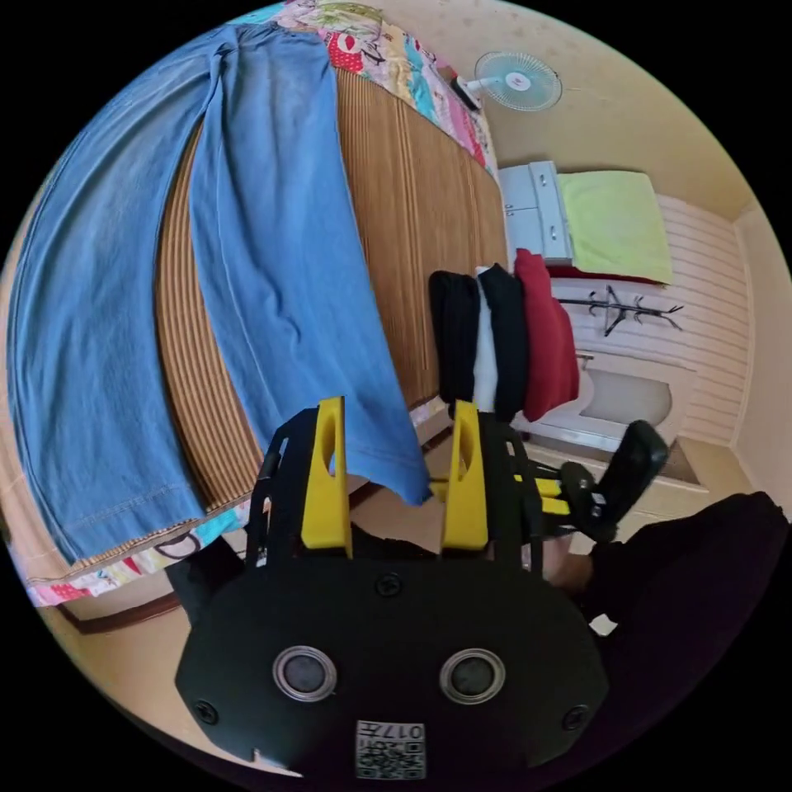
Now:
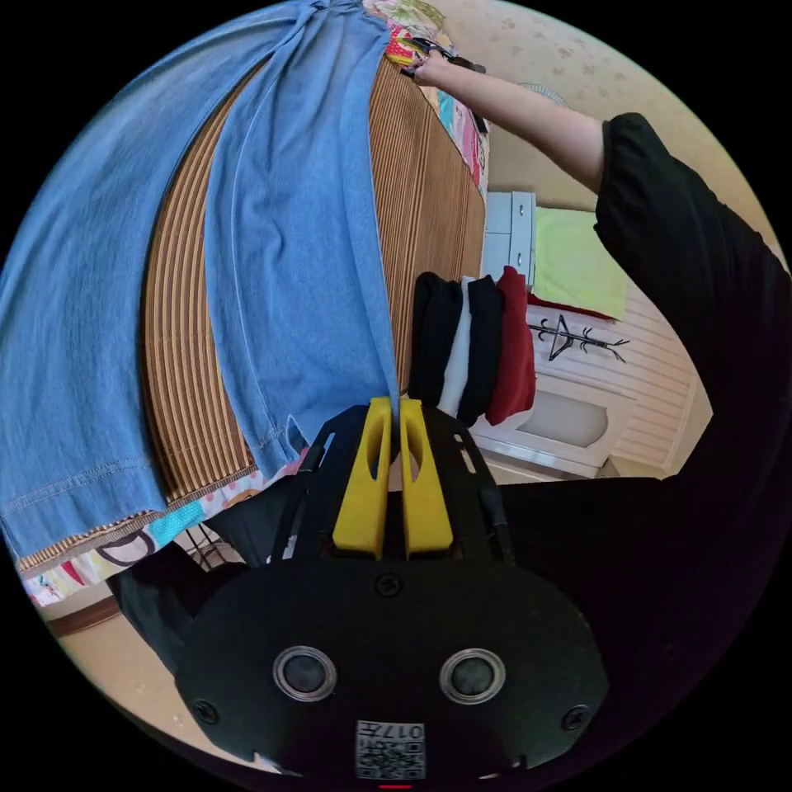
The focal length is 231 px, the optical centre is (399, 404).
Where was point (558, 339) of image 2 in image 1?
[610, 312]
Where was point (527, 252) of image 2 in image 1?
[559, 224]
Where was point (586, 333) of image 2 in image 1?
[638, 302]
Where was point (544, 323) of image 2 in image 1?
[592, 297]
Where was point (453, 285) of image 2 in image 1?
[467, 279]
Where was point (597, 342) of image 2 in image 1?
[651, 311]
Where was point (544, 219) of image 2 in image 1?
[569, 186]
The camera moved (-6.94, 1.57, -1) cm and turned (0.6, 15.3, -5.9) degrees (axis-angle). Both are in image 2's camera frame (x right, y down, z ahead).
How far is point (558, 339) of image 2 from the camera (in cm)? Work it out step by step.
Same point in image 1: (610, 312)
Lens distortion: too large to triangulate
Depth by eye ≈ 204.6 cm
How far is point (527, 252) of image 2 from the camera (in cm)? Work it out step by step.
Same point in image 1: (559, 224)
Lens distortion: too large to triangulate
Depth by eye ≈ 166.4 cm
